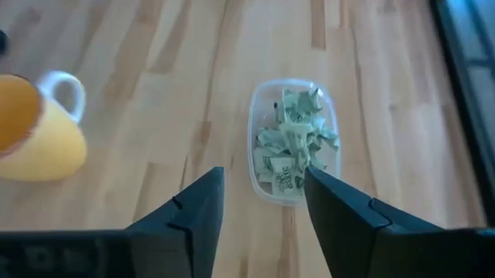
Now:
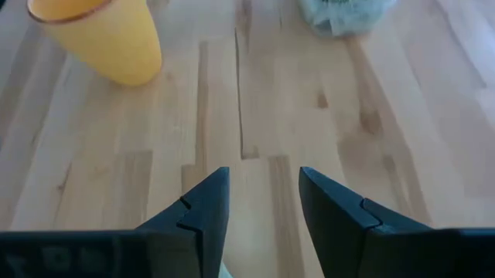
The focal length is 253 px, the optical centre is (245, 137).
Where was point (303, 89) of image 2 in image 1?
[230, 250]
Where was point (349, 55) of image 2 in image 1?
[281, 222]
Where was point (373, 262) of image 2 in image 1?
on the gripper
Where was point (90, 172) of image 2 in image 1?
out of view
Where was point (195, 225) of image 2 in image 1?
on the gripper
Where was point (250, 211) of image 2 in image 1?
out of view
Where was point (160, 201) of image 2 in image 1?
out of view
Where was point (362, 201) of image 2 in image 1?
on the gripper
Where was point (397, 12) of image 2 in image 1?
hidden
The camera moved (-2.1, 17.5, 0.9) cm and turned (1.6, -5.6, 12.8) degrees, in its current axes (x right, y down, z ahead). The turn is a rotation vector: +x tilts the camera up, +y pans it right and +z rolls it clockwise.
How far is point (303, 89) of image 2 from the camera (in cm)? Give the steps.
Match in image 1: (230, 250)
Lens distortion: small
Corrected for the turn = (230, 250) rotated by (-1.6, 5.6, -12.8) degrees = (281, 257)
Disparity in y = 257 - 89 = 168 px
Pixels from centre = 257 - 137 = 120 px
Depth = (focal length * move down - pixels from centre * move ahead) / disparity = (253 * 17.5 - 120 * 0.9) / 168 = (4427.5 - 108) / 168 = 4319.5 / 168 = 25.7 cm
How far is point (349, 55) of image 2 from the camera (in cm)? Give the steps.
Match in image 1: (281, 222)
Lens distortion: small
Corrected for the turn = (281, 222) rotated by (-1.6, 5.6, -12.8) degrees = (326, 219)
Disparity in y = 219 - 55 = 164 px
Pixels from centre = 219 - 137 = 82 px
Depth = (focal length * move down - pixels from centre * move ahead) / disparity = (253 * 17.5 - 82 * 0.9) / 164 = (4427.5 - 73.8) / 164 = 4353.7 / 164 = 26.5 cm
